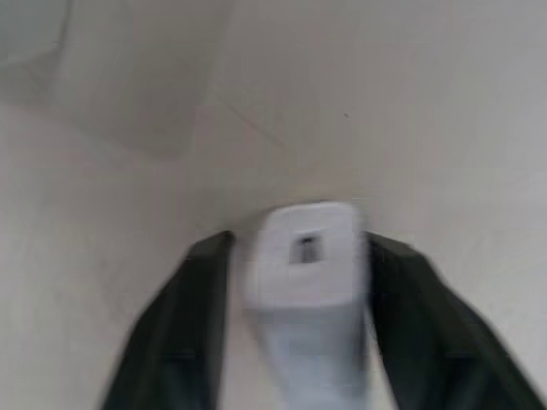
Q1. The spot at (97, 65) — depth? Give it in inches. Leave out the unit.
A1. 4

Q2. How far does the camera sit from the white charger near (305, 255)? Give it in inches. Leave out the unit.
A2. 4

Q3. How far is it from the spot at (221, 64) over to the white charger near (305, 255)? Give it in inches. Leave out the unit.
A3. 2

Q4. Depth-wise, which is further back, the spot at (256, 252) or the spot at (38, 265)?
A4. spot at (38, 265)

Q5. Estimate how far from the lens the spot at (90, 41) is. Give it in inches. Leave out the unit.
A5. 3

Q6. distance from camera to the spot at (430, 292)? Give it in inches. Leave out the unit.
A6. 3

Q7. What distance is the spot at (243, 222) from the camera at? Give it in inches. Leave out the unit.
A7. 4

Q8. Compute the norm of the vector from the spot at (38, 265) to the spot at (243, 222). Give it in inches. Leave out the unit.
A8. 3

